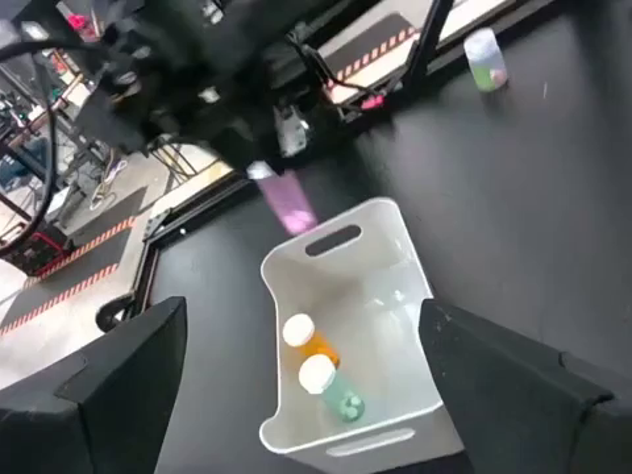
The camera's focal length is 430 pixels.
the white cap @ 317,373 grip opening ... 3 cm
